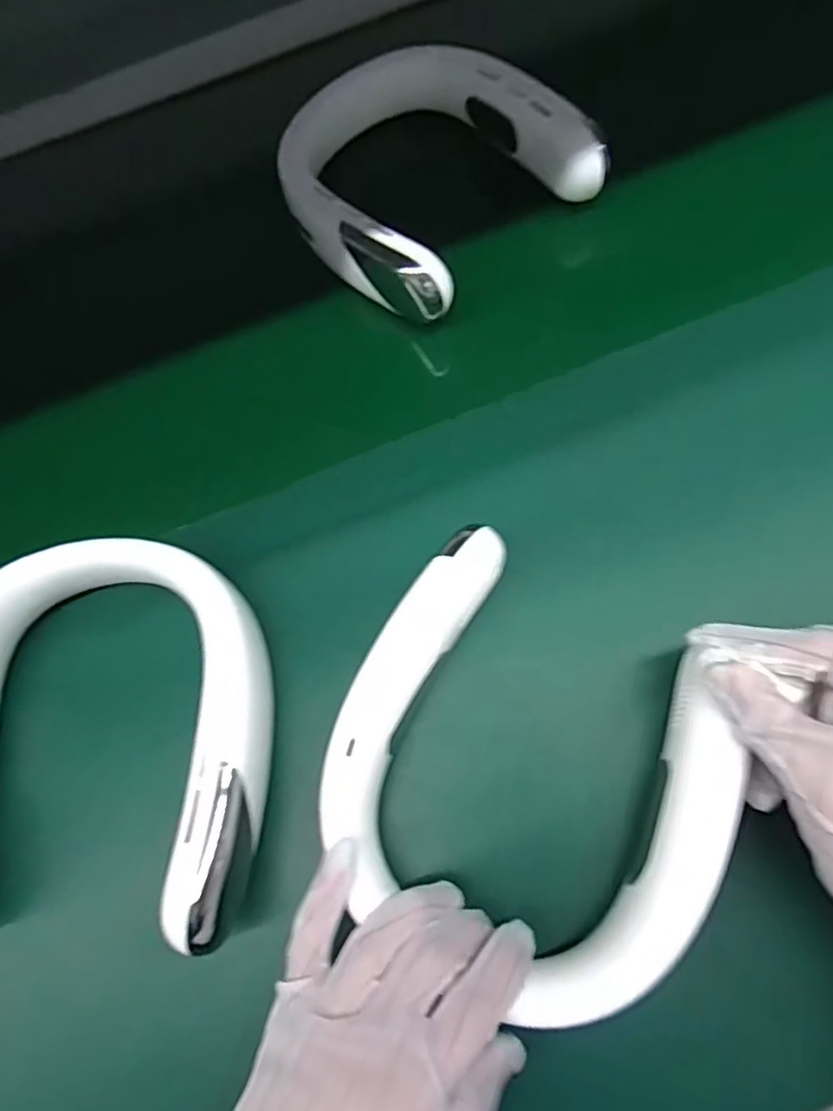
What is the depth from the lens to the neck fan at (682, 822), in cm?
30.2
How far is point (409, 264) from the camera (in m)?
0.432
